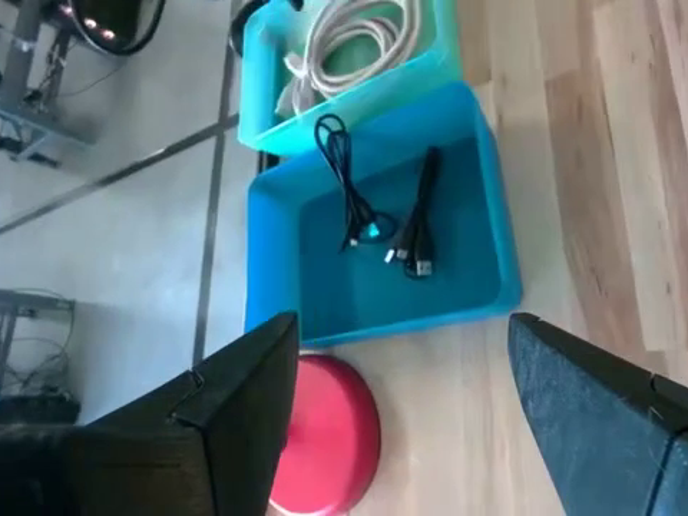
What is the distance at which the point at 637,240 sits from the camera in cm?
32.0

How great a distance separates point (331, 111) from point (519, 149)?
185 millimetres

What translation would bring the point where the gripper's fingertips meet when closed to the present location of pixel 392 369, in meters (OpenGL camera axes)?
(0.029, -0.081, -0.310)

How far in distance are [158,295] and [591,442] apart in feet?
7.771

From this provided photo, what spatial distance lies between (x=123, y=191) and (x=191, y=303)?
41.97 inches

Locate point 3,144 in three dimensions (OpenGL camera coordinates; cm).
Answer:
(-233.8, 78.3, -326.9)

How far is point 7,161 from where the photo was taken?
159.22 inches

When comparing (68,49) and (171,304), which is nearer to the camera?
(171,304)

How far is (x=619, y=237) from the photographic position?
32.7cm

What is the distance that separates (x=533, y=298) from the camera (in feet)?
1.164

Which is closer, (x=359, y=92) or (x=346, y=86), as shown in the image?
(x=359, y=92)

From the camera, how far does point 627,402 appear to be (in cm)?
6.3

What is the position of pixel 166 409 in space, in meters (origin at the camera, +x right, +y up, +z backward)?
(-0.024, -0.021, -0.064)

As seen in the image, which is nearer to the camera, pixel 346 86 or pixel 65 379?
pixel 346 86

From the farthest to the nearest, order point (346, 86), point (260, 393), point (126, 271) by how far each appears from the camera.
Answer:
point (126, 271)
point (346, 86)
point (260, 393)

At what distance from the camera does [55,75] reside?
321.4cm

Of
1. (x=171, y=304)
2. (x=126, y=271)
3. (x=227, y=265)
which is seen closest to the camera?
(x=227, y=265)

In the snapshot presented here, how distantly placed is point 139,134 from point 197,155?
0.694 metres

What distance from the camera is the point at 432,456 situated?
375 mm

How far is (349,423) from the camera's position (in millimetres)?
397

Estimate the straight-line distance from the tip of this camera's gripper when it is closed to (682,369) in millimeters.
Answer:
274

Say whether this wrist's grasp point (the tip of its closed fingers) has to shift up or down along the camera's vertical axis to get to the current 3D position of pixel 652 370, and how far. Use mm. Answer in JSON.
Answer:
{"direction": "down", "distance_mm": 54}

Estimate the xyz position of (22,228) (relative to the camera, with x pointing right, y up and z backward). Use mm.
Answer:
(-2421, 221, -3574)

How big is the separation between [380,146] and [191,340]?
1772 mm

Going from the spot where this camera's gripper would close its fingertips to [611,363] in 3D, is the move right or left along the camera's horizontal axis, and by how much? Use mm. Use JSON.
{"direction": "right", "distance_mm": 30}

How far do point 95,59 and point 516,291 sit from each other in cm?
395.6

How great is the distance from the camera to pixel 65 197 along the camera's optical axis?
3.230 m
